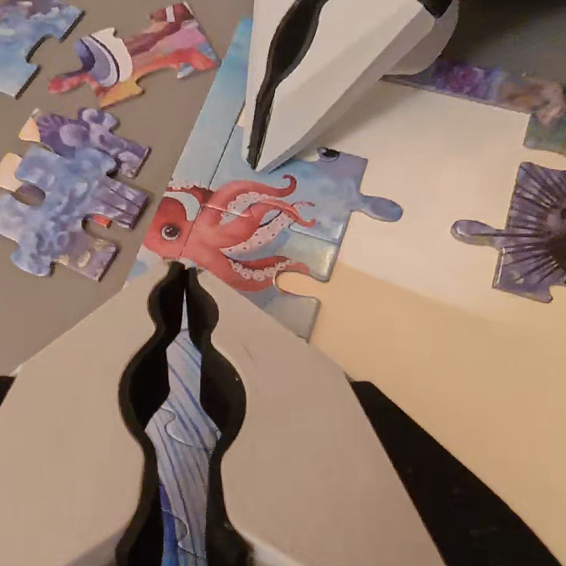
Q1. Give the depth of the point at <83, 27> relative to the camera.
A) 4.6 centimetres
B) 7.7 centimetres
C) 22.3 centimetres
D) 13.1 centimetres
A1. C

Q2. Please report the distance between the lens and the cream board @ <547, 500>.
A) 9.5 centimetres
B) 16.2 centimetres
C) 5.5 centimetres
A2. B

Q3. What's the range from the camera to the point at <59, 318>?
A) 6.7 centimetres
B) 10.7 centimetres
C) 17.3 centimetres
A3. C

